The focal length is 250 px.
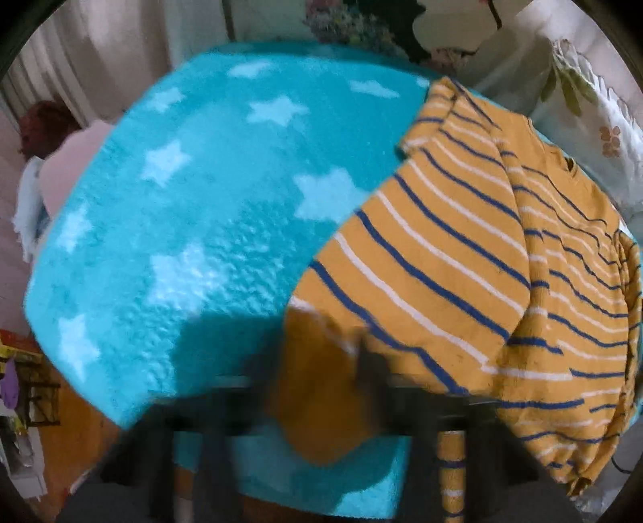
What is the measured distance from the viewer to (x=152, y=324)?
13.6 centimetres

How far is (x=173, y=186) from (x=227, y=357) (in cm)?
14.3

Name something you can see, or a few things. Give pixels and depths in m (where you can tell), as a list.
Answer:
- floral pillow (595, 113)
- turquoise blanket (201, 201): 0.167 m
- striped sweater (462, 258): 0.145 m

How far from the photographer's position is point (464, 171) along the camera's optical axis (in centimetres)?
16.4

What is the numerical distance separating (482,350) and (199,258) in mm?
194

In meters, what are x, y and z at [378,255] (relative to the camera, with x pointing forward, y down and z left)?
(0.149, -0.008, -0.038)

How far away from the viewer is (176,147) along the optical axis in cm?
18.5

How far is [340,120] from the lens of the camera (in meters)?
0.199

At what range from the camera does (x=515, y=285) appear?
0.427 feet

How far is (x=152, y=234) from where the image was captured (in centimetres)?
15.7

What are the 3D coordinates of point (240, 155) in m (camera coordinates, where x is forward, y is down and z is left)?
(0.182, -0.094, 0.063)

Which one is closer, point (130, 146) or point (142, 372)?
point (142, 372)

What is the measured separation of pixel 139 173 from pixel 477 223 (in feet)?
0.947

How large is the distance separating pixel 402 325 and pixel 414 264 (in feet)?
0.128

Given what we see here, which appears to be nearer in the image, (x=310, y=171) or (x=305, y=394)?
(x=305, y=394)

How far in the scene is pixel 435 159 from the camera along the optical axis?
0.170 metres

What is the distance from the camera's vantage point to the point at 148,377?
124mm
